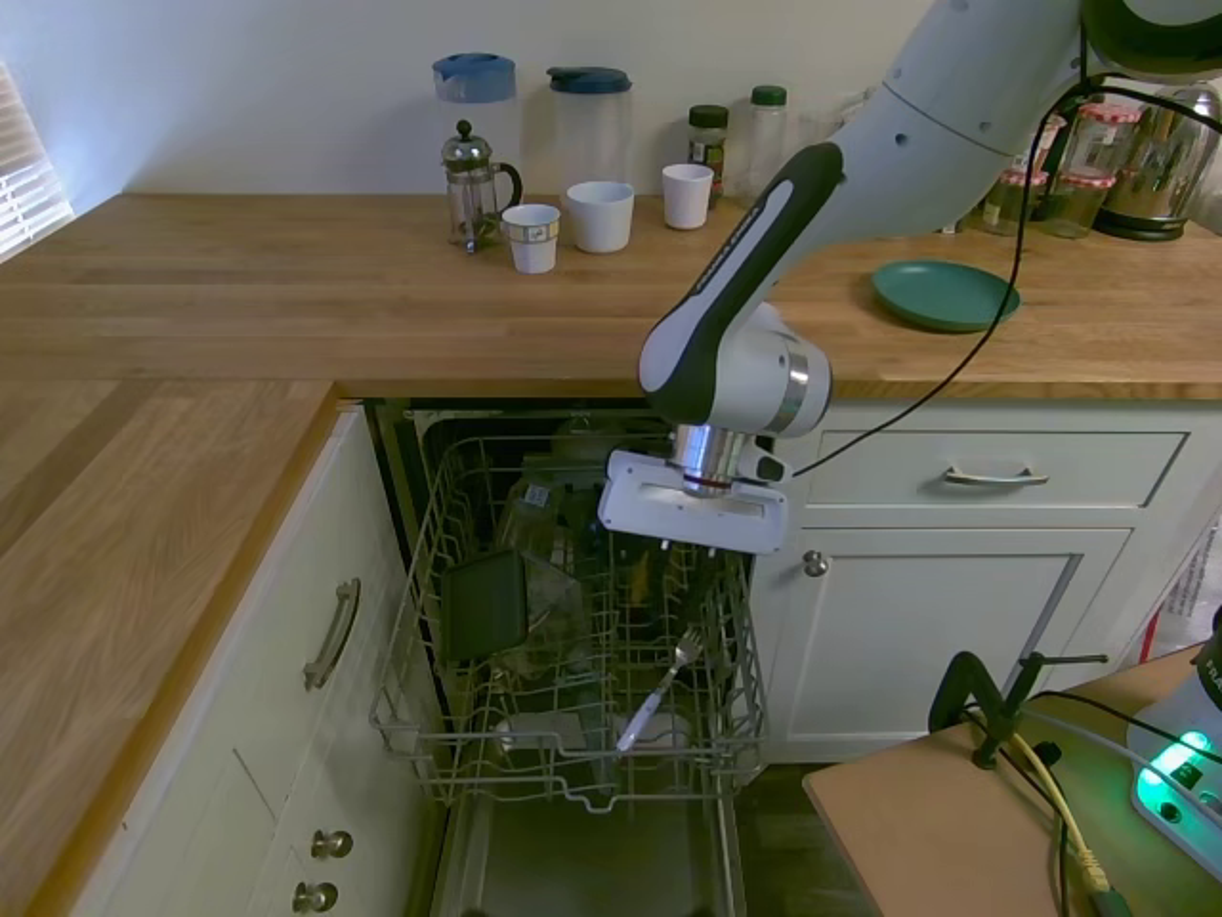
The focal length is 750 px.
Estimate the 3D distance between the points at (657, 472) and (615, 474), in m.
0.043
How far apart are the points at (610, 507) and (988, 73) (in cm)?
47.6
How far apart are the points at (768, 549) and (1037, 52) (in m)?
0.490
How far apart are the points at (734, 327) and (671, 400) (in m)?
0.080
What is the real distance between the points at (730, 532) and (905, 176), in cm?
38.8
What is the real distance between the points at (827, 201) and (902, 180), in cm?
5.2
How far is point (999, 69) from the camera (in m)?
0.488
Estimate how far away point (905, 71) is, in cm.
52.6
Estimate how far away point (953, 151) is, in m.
0.517
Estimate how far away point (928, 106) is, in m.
0.513
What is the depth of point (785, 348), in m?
0.663
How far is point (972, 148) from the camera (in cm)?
51.5
